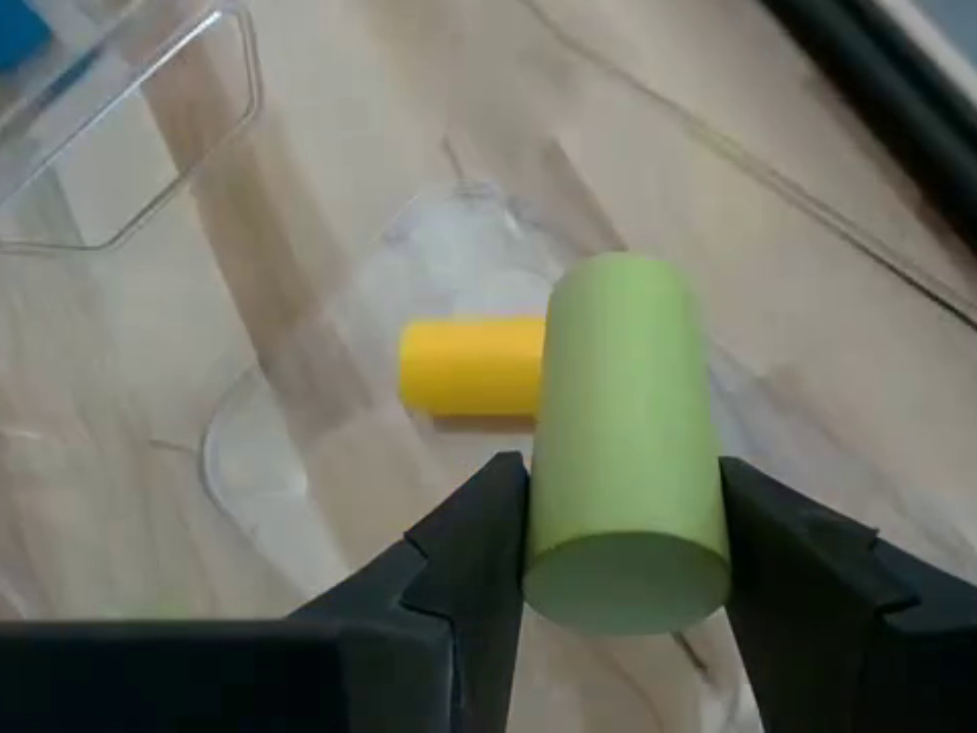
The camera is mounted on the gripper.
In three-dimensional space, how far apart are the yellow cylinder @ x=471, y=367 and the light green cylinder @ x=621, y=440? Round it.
about 11 cm
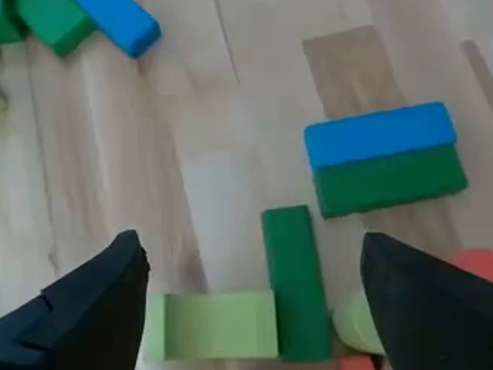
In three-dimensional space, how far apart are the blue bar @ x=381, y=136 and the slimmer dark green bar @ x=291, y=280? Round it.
about 9 cm
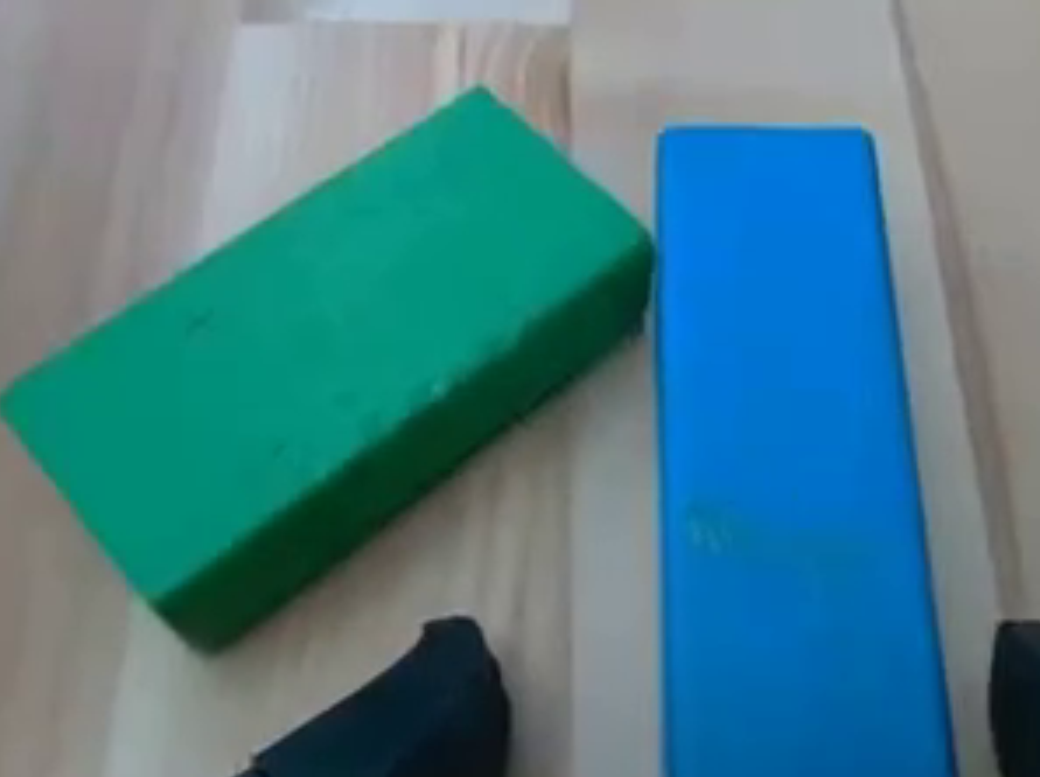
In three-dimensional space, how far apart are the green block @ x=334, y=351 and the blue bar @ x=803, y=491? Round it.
about 4 cm
